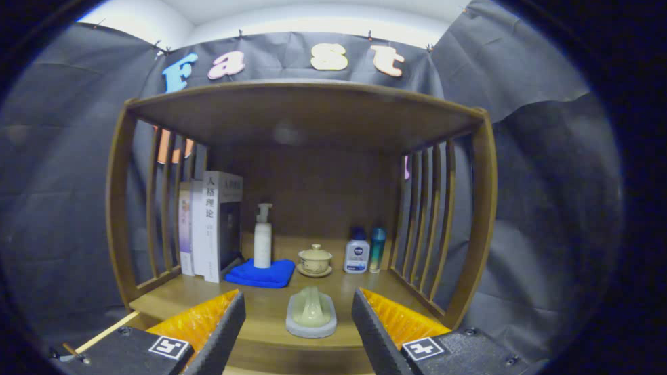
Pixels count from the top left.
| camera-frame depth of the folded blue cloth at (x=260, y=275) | 417 mm |
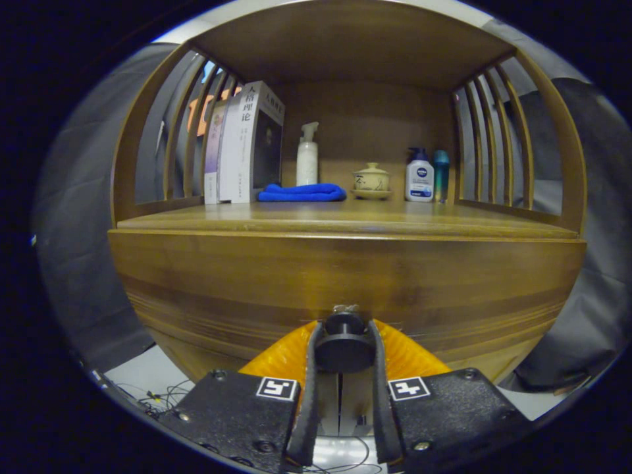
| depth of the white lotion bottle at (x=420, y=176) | 396 mm |
